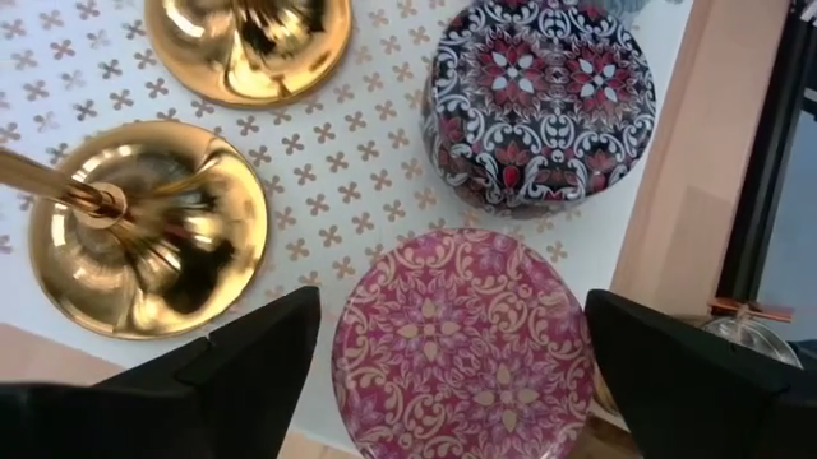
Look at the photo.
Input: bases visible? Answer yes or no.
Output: yes
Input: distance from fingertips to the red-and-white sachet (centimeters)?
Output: There isn't a red-and-white sachet in this view.
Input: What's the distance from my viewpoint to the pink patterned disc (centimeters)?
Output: 9.3 centimeters
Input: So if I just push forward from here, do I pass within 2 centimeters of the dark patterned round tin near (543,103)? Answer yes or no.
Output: no
